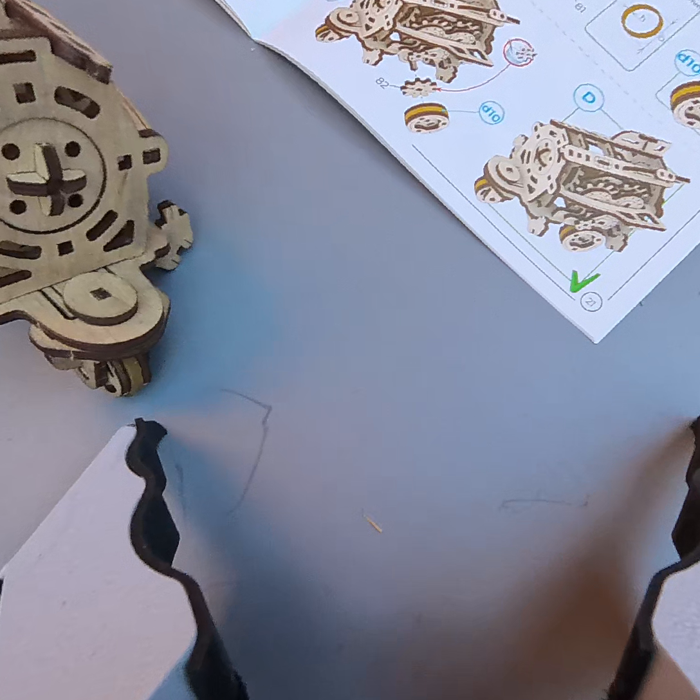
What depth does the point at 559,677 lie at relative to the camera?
0.110m

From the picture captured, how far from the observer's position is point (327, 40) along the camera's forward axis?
190mm

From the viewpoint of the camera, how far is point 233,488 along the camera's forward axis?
14.3 centimetres

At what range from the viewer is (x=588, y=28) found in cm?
18.2

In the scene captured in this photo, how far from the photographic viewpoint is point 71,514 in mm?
96

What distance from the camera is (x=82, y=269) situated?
141mm

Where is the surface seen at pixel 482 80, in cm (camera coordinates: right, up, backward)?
(4.5, 8.3, -17.9)

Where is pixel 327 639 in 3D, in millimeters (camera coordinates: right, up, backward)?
(-5, -75, -123)

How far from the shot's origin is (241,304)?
164mm

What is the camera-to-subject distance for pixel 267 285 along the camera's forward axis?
0.544 feet

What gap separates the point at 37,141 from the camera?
119 millimetres

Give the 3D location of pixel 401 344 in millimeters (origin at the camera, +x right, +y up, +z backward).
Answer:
(16, 0, -152)
